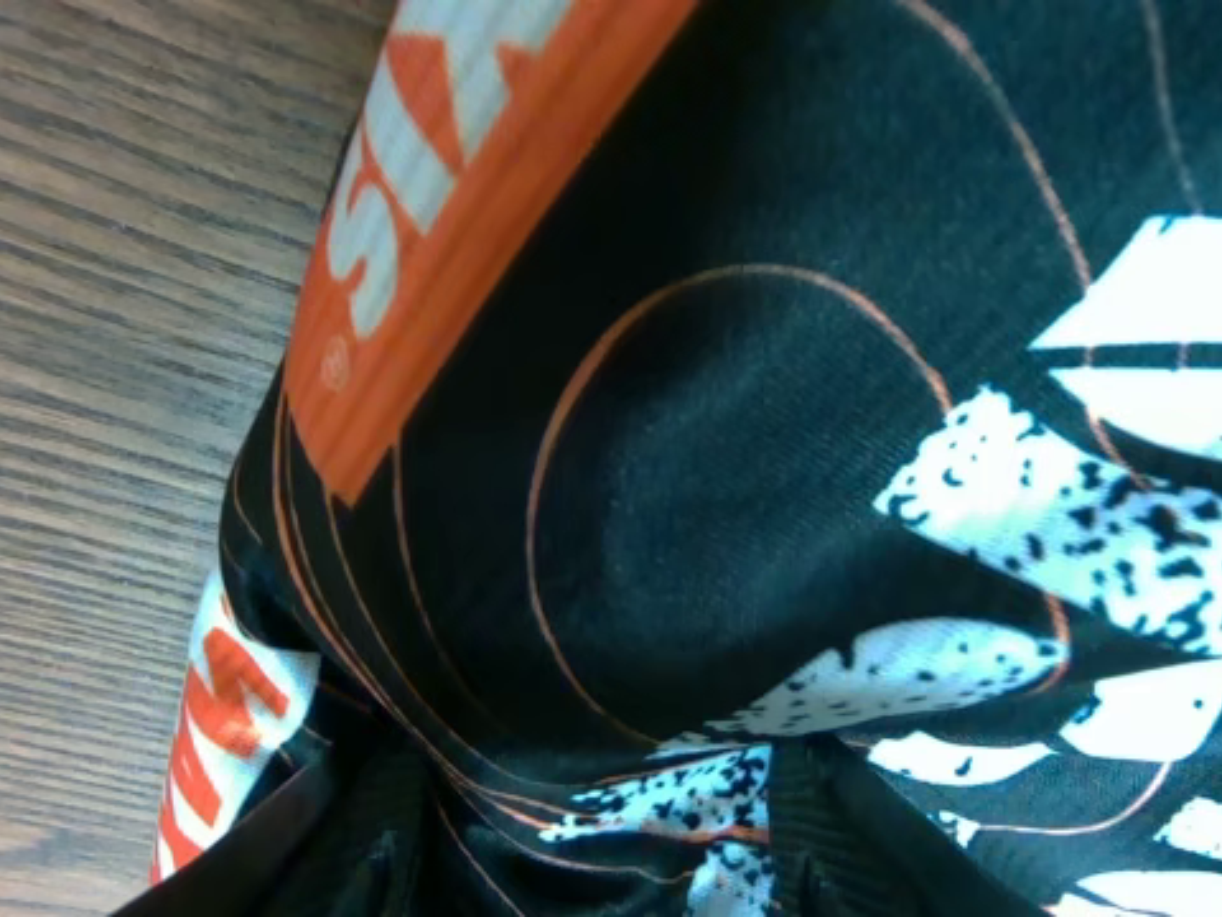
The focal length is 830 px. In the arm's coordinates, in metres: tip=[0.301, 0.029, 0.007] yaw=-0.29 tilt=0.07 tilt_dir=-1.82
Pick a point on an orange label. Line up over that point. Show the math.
Orange label: at (507, 75)
Spot straight below the gripper: (595, 753)
Gap right in the image ≈ -0.007 m
Gap up in the image ≈ 0.071 m
Image right, in the arm's axes = (cos(yaw), sin(yaw)) = (cos(-0.29), sin(-0.29)) = (0.958, -0.286)
Image up, in the arm's axes = (-sin(yaw), cos(yaw)) = (0.286, 0.958)
Move = gap right × image right + gap up × image up = -0.007 × (0.958, -0.286) + 0.071 × (0.286, 0.958) = (0.014, 0.070) m
Goal = tip + move = (0.301, 0.029) + (0.014, 0.070) = (0.315, 0.099) m
Distance to move = √(0.014² + 0.070²) = 0.071 m
Lined up before the move (within 0.02 m)? 0.071 ≥ 0.02, so no
